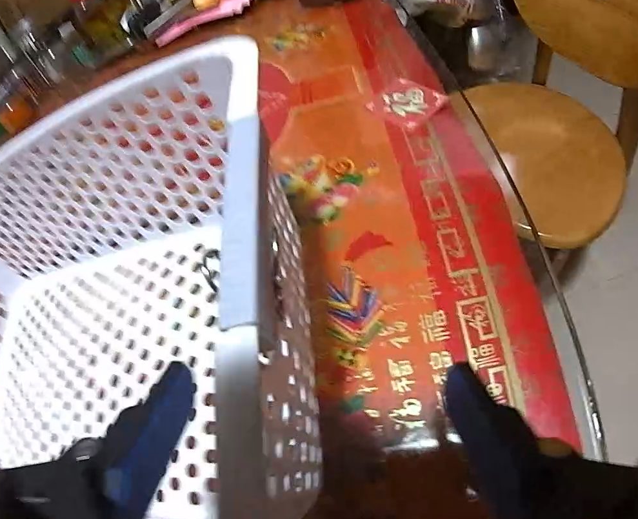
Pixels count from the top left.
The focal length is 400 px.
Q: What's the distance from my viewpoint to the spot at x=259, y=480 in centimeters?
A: The spot at x=259, y=480 sits about 6.8 centimeters away.
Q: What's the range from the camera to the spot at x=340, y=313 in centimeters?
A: That's 22.0 centimeters.
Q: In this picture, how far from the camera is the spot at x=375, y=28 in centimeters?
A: Somewhere near 36.8 centimeters.
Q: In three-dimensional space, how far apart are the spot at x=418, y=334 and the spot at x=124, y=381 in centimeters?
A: The distance is about 17.7 centimeters.
